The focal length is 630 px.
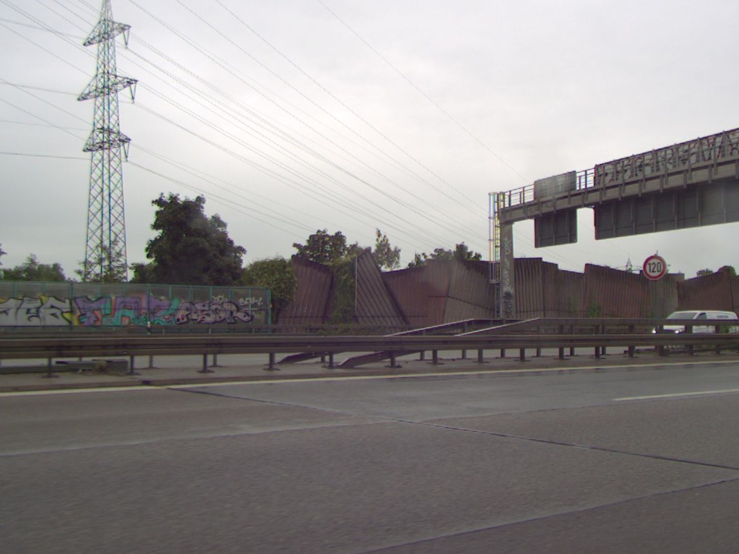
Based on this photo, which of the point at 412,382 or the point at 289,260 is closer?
the point at 412,382

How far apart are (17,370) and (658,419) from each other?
10.1 m

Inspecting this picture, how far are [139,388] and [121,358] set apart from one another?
74.9 inches

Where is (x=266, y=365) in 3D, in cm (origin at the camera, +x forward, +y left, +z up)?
(1240, 201, -168)

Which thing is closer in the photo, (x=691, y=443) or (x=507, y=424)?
(x=691, y=443)

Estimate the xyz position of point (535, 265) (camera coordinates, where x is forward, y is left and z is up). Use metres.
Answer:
(44.20, -11.56, 0.75)

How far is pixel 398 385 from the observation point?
10367mm

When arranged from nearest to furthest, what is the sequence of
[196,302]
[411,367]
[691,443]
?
[691,443], [411,367], [196,302]

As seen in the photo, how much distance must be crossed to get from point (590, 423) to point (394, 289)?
31.7m

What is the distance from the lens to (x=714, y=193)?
29.6 m

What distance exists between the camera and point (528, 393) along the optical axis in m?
9.91

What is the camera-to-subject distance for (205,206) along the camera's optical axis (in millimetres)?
37138

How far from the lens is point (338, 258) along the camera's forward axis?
36330mm

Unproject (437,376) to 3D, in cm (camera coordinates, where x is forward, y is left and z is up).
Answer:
(1193, -128, -180)

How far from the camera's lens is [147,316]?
101 ft

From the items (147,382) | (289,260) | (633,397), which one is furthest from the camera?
(289,260)

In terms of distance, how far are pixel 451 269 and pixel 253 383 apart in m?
31.6

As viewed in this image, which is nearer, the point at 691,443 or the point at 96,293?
the point at 691,443

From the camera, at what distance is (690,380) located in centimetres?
1190

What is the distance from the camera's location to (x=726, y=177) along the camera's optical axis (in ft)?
96.5

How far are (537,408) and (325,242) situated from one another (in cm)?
3505

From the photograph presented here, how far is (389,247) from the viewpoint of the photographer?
48732 mm

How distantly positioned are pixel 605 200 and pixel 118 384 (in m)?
31.2
